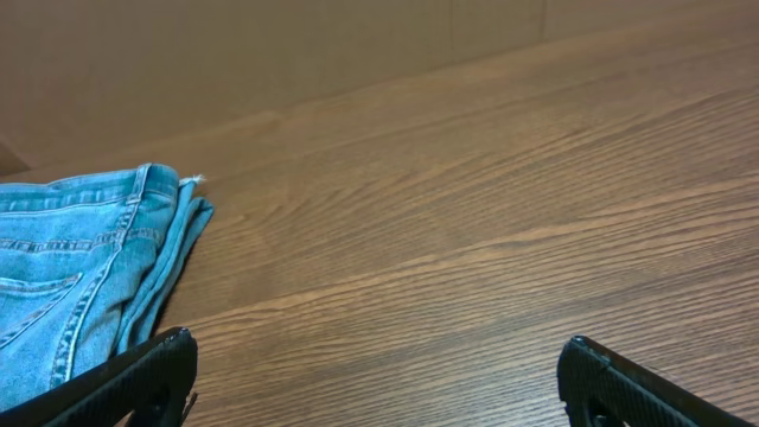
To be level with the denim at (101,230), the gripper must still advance 0.221 metres.
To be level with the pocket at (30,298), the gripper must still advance 0.174 metres.
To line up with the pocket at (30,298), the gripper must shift left.
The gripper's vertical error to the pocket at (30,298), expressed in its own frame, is 0.123 metres down.
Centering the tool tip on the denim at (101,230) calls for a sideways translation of 0.244 metres left.
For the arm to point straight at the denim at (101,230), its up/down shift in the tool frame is 0.087 metres down.
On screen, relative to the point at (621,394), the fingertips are higher.
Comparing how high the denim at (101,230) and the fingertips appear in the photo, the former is higher.
